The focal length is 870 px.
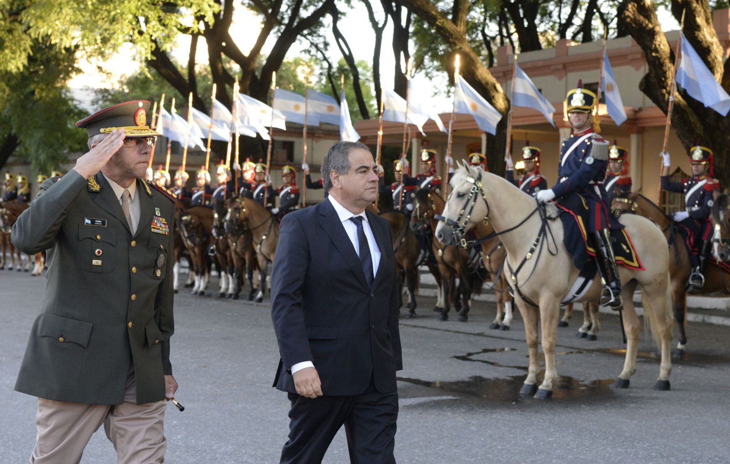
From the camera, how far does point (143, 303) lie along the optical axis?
12.2 feet

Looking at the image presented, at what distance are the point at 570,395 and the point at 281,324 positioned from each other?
5.08 m

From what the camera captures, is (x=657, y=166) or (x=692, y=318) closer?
(x=692, y=318)

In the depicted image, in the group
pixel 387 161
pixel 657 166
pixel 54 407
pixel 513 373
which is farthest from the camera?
pixel 387 161

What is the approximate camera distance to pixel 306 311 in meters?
3.90

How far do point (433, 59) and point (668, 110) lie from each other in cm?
1311

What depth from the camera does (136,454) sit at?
11.9 ft

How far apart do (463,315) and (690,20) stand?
630 cm

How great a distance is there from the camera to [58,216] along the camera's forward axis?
3.36 meters

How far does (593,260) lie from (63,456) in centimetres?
627

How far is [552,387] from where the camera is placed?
26.7 ft

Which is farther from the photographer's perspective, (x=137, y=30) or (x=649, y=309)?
(x=137, y=30)

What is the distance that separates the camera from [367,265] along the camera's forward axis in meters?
3.94

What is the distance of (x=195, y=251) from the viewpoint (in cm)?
1909

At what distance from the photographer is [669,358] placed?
874 cm

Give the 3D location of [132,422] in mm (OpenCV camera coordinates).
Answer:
(-983, 805, 3693)

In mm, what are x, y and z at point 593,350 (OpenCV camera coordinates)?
(2905, 1500, 11109)

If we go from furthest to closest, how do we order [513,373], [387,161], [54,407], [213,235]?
1. [387,161]
2. [213,235]
3. [513,373]
4. [54,407]

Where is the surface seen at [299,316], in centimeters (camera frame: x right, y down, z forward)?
(-28, 36, 378)

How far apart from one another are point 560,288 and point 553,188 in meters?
1.01

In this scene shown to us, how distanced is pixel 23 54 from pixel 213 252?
7118mm

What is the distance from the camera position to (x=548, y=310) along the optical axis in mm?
8406

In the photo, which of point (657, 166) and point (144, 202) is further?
point (657, 166)
